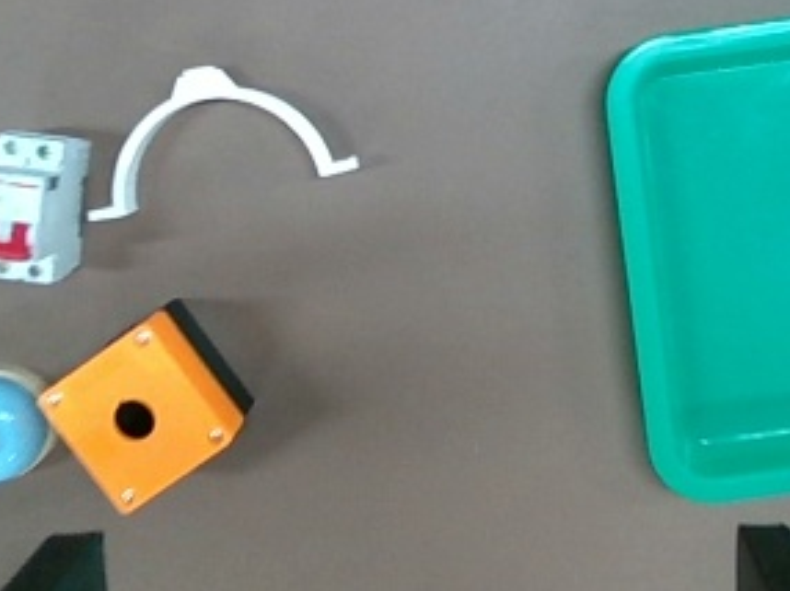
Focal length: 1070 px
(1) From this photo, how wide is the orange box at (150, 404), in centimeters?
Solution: 9.1
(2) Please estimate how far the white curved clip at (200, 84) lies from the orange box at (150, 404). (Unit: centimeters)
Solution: 17.2
